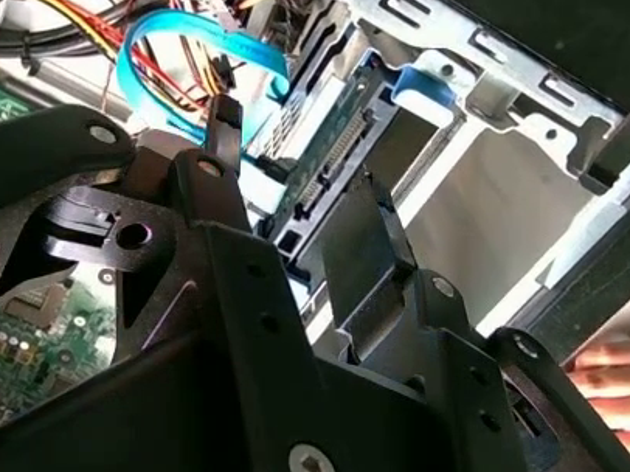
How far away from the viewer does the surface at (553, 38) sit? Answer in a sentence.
The distance between the lens and the surface at (553, 38) is 0.145 m.
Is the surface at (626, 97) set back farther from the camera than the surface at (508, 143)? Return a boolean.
false
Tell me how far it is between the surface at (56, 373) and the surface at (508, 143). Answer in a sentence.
As the crow flies, the surface at (56, 373) to the surface at (508, 143) is 0.314 m.
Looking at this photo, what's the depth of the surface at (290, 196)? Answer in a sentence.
In this image, the depth of the surface at (290, 196) is roughly 0.194 m.
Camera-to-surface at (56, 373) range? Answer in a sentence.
The surface at (56, 373) has a depth from the camera of 0.398 m.
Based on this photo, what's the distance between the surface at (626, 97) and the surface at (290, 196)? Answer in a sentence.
Taking depth into account, the surface at (626, 97) and the surface at (290, 196) are 0.094 m apart.
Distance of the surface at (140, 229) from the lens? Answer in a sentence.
The scene depth at the surface at (140, 229) is 0.107 m.
